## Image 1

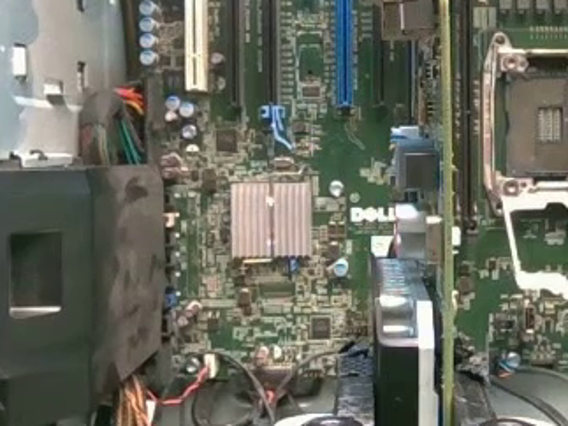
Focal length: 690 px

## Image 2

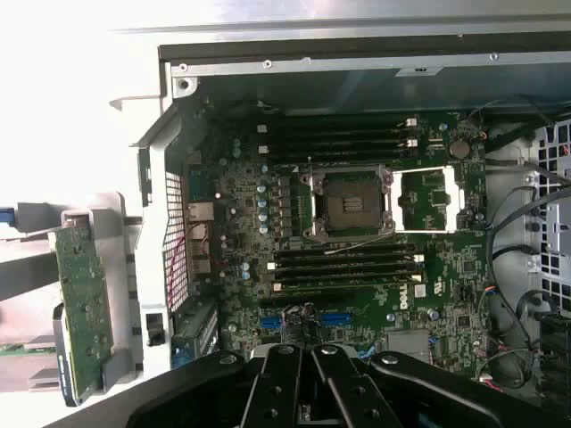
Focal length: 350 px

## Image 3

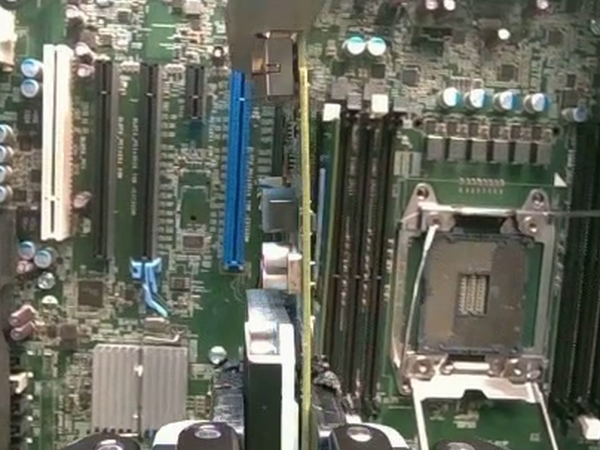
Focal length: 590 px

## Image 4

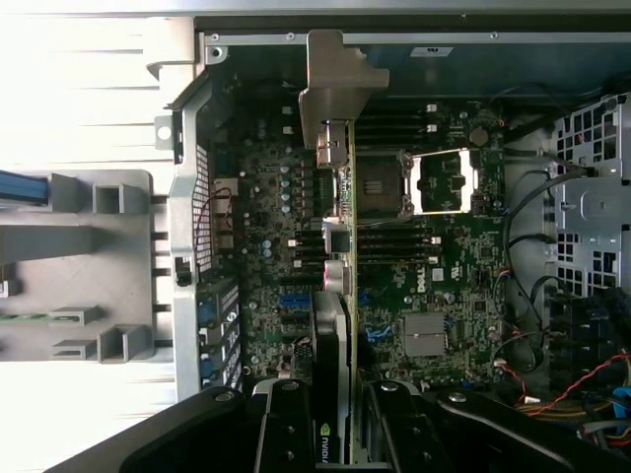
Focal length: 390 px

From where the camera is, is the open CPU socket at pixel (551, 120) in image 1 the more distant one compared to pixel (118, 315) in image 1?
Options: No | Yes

Yes

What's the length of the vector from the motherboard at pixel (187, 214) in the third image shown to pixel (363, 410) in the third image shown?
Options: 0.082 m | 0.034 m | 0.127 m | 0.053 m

0.127 m

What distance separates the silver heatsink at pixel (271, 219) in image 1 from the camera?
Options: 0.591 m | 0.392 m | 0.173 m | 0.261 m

0.392 m

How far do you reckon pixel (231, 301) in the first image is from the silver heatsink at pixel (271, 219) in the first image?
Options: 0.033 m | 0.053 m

0.053 m

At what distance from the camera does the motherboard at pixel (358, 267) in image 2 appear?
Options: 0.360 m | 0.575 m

0.360 m

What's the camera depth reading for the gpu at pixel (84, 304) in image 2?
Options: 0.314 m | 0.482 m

0.314 m

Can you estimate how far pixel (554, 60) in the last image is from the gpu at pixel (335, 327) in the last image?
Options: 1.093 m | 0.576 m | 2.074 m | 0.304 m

0.304 m

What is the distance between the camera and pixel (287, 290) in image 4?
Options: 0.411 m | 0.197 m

0.411 m

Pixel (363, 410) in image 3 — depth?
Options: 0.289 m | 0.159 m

0.289 m

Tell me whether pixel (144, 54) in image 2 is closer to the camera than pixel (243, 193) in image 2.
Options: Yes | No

Yes

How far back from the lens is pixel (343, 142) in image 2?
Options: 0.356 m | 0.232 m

0.356 m

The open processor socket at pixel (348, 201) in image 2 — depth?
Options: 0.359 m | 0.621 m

0.359 m

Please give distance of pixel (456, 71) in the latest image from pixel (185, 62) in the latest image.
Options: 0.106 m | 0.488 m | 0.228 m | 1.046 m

0.228 m

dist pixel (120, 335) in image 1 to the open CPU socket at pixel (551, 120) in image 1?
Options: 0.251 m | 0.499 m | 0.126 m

0.251 m

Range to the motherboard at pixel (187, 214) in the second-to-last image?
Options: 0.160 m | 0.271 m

0.271 m

